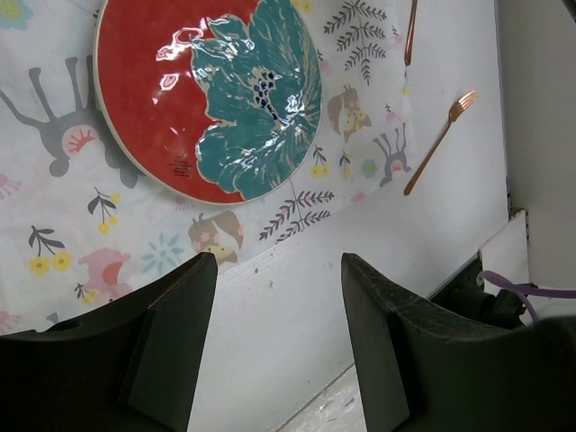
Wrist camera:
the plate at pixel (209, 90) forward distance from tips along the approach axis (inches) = 8.2
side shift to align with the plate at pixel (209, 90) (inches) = 2.6 left
